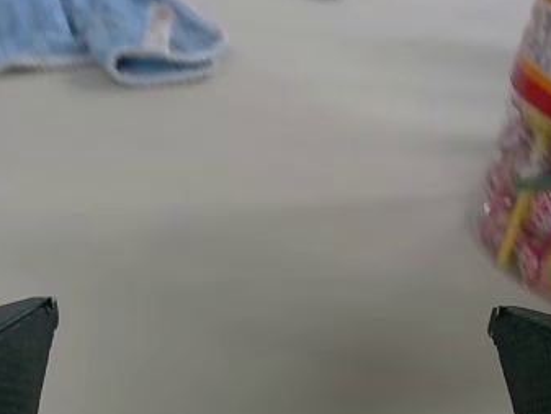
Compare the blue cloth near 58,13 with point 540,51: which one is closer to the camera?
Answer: Point 540,51
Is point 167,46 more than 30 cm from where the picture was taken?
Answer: Yes
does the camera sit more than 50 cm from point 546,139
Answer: No
